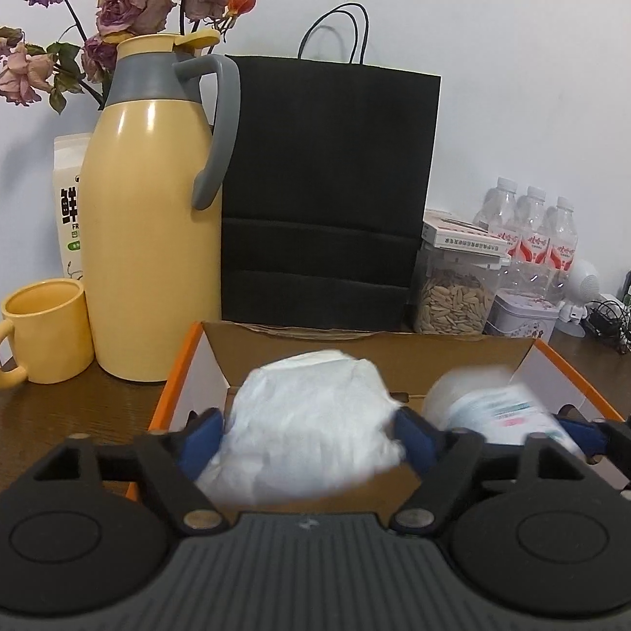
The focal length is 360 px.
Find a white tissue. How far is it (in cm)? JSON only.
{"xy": [305, 428], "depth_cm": 13.1}
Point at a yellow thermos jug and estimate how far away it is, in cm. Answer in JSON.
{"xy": [154, 165], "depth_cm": 24.0}
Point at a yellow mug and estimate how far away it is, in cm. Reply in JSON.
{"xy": [46, 329], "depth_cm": 26.5}
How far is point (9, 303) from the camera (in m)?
0.272
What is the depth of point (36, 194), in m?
0.463
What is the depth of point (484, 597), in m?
0.038
